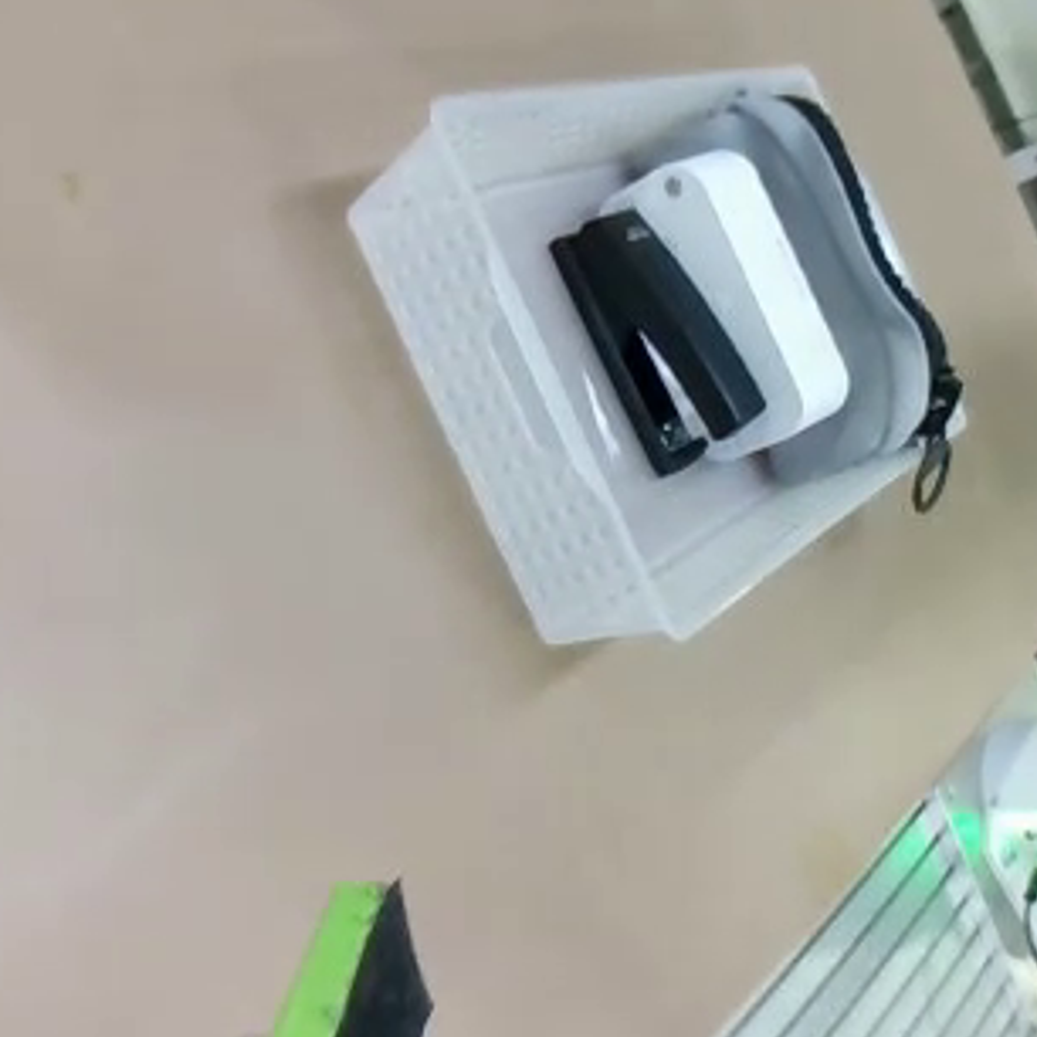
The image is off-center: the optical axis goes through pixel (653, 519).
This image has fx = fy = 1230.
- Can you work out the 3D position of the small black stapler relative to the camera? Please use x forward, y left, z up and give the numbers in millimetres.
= [535, 5, 91]
